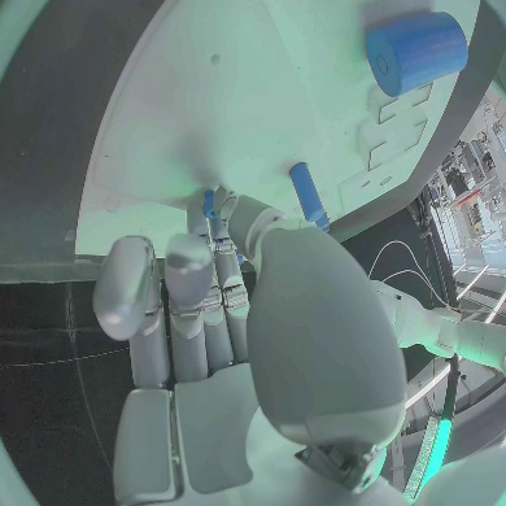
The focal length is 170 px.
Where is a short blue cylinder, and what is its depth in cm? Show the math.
Pixel: (306, 192)
Endpoints: (296, 165), (316, 220)
Size in the image = sqrt((316 - 296)^2 + (220 - 165)^2) = 59 px
Actual size: about 4.2 cm
Depth = focal length * actual size / size in the image = 170 * 4.2 / 59 = 12.1 cm
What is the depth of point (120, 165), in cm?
8.0
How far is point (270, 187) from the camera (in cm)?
17.1
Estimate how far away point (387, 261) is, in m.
0.63
